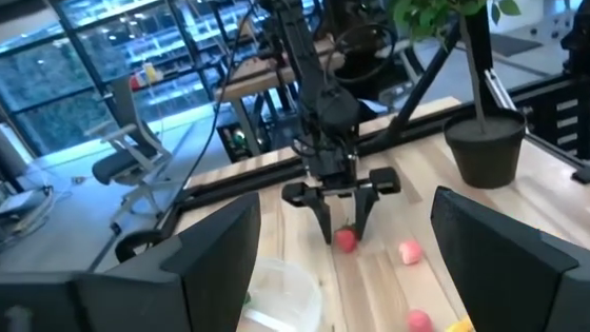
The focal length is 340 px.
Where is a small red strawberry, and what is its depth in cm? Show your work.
Pixel: (345, 235)
Edge pixels: (342, 227), (349, 252)
Apparent size = √((349 − 342)² + (252 − 227)²) = 26 px
Real size ≈ 3.8 cm
Depth = focal length × real size ÷ apparent size = 340 × 3.8 ÷ 26 = 49.7 cm
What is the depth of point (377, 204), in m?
0.60
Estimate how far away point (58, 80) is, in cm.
424.1
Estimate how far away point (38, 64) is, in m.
4.17
